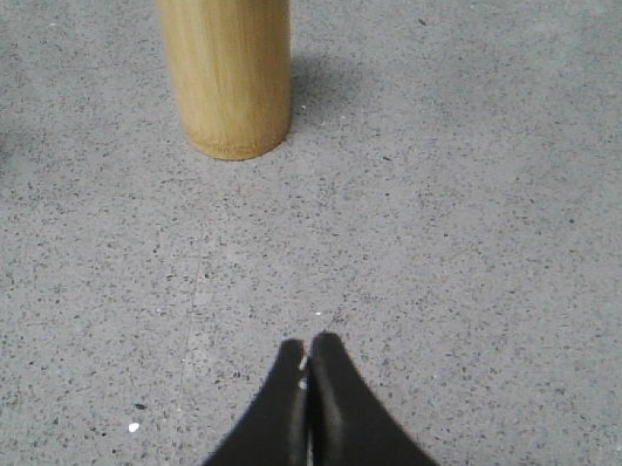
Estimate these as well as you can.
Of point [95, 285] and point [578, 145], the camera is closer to point [95, 285].
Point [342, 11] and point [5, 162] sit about 12.2 inches from each other.
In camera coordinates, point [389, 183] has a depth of 15.5 inches.
